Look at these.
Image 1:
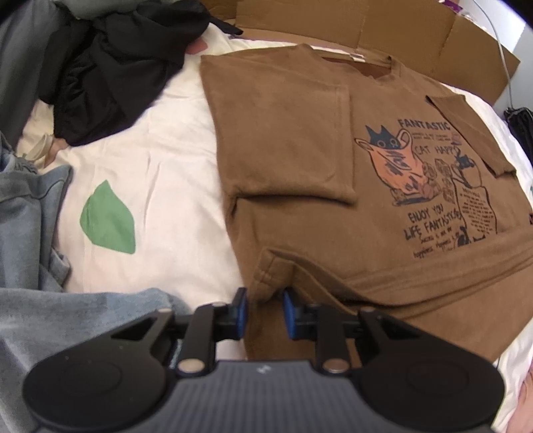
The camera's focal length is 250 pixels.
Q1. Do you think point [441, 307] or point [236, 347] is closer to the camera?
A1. Point [236, 347].

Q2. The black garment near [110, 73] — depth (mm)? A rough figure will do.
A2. ~208 mm.

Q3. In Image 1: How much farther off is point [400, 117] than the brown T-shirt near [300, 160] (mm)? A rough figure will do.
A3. ~65 mm.

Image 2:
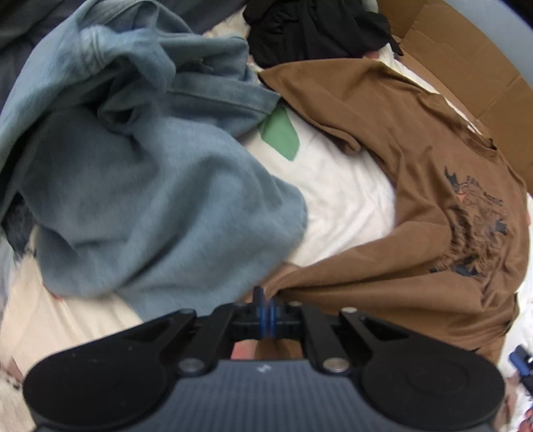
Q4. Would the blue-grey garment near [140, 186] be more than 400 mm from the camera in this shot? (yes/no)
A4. No.

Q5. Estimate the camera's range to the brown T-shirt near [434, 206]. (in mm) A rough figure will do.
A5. ~270 mm.

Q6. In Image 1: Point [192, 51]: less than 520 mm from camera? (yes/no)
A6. Yes.

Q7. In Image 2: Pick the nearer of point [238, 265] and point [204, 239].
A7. Point [204, 239].

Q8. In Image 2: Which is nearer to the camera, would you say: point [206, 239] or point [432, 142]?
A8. Point [206, 239].

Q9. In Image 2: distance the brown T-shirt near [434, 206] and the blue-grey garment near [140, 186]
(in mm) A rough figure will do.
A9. ~343 mm.

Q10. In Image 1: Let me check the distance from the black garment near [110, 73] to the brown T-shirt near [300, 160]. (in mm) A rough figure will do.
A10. ~254 mm.

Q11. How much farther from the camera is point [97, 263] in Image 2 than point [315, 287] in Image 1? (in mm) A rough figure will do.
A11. 40 mm.

